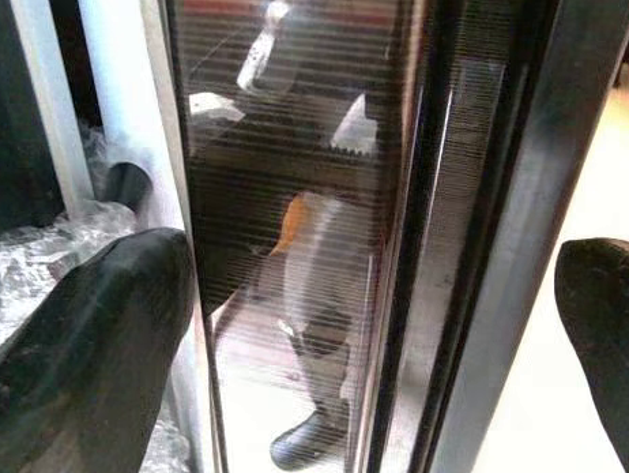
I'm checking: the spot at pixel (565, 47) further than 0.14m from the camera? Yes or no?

No

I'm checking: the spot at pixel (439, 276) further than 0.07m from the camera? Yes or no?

Yes

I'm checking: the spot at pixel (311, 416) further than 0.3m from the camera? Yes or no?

No

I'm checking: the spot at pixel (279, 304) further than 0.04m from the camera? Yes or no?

Yes

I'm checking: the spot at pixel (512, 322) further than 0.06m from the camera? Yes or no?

Yes

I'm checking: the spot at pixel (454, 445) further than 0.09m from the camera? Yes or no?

Yes

